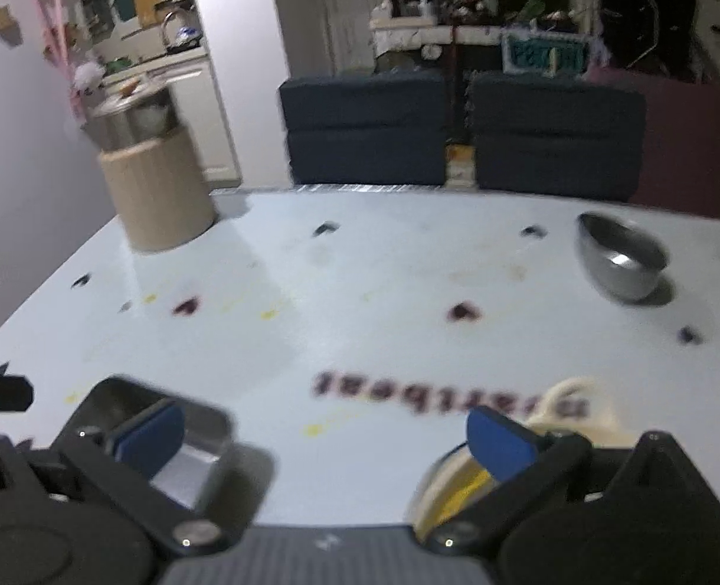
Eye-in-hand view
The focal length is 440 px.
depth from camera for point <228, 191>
It's 73.4 cm away.
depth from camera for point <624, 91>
It's 72.4 cm away.
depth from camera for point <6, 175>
It's 81.2 cm away.
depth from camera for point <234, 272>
It's 53.0 cm away.
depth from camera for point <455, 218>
It's 56.0 cm away.
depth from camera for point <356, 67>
It's 234.1 cm away.
